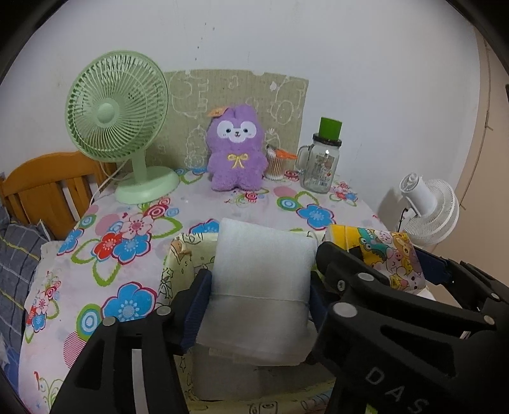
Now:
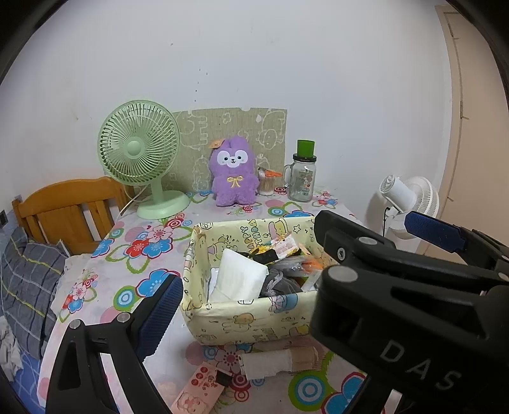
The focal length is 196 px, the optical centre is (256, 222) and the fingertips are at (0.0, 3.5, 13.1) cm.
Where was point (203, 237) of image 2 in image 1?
[187, 256]
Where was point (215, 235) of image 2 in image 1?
[206, 253]
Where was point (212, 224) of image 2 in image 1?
[202, 237]
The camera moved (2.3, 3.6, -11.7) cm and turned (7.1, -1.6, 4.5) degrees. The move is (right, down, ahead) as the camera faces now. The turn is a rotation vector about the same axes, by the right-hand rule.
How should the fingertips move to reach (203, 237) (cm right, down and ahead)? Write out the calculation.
Same point in image 1: (187, 256)
Lens distortion: small
Corrected for the turn = (187, 256) rotated by (-7.1, 1.6, -4.5) degrees = (195, 287)
Shift in y = 287 − 237 = 50 px
Pixels from centre = 287 − 222 = 65 px
Depth = (focal length × move down − pixels from centre × move ahead) / shift = (196 × 3.6 − 65 × (-11.7)) / 50 = (705.6 − (-760.5)) / 50 = 1466.1 / 50 = 29.3 cm
Right of the camera ≈ -8.2 cm
Down from the camera ≈ 2.3 cm
From the fingertips = (right, down, depth) − fingertips = (-8.2, 2.3, 29.3) − (0.0, 3.5, 13.1) = (-8.2, -1.2, 16.2) cm
Is that point where the fingertips would close? no
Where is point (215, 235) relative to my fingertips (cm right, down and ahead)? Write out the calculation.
Same point in image 1: (206, 253)
Lens distortion: small
Corrected for the turn = (206, 253) rotated by (-7.1, 1.6, -4.5) degrees = (214, 282)
Shift in y = 282 − 235 = 47 px
Pixels from centre = 282 − 222 = 60 px
Depth = (focal length × move down − pixels from centre × move ahead) / shift = (196 × 3.6 − 60 × (-11.7)) / 47 = (705.6 − (-702)) / 47 = 1407.6 / 47 = 29.9 cm
Right of the camera ≈ -6.4 cm
Down from the camera ≈ 2.1 cm
From the fingertips = (right, down, depth) − fingertips = (-6.4, 2.1, 29.9) − (0.0, 3.5, 13.1) = (-6.4, -1.4, 16.8) cm
Is that point where the fingertips would close? no
